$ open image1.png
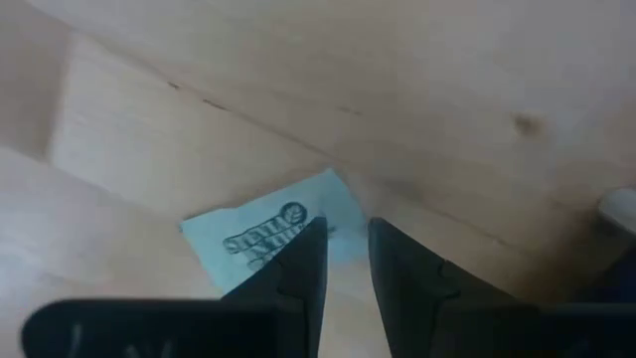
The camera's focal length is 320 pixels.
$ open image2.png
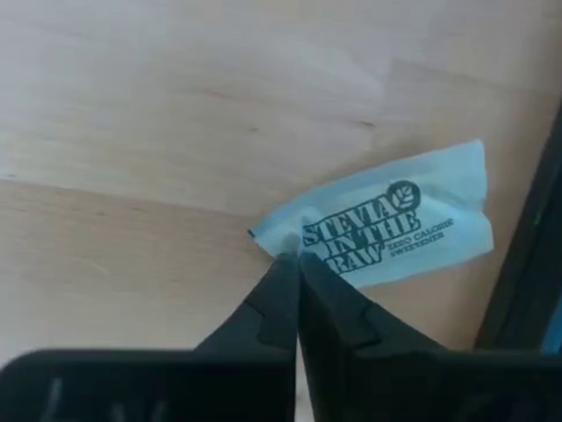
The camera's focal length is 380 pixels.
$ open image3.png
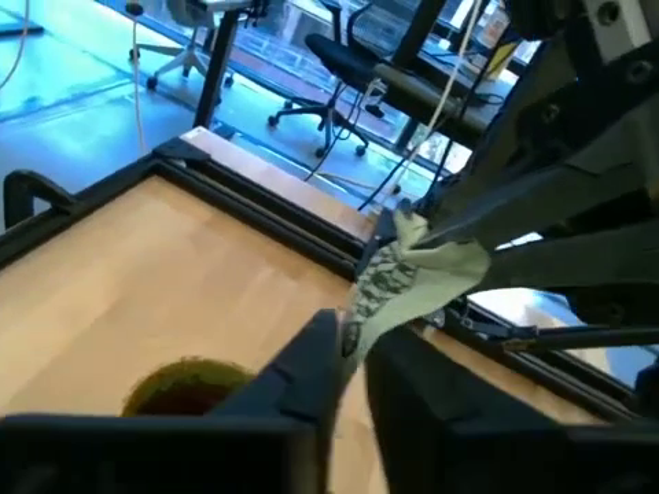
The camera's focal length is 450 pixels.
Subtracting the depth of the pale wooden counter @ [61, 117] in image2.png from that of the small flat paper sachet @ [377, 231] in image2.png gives 2.0 centimetres.
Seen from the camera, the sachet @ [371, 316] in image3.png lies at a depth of 9.7 centimetres.
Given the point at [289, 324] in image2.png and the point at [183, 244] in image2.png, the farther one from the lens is the point at [183, 244] in image2.png.
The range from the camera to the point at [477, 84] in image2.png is 9.8 centimetres.
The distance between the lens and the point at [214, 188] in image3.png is 58.6 centimetres.
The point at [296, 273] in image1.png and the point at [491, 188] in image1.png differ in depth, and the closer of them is the point at [296, 273] in image1.png.
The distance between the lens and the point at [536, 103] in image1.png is 9.2 centimetres.
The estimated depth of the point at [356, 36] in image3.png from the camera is 290.2 centimetres.
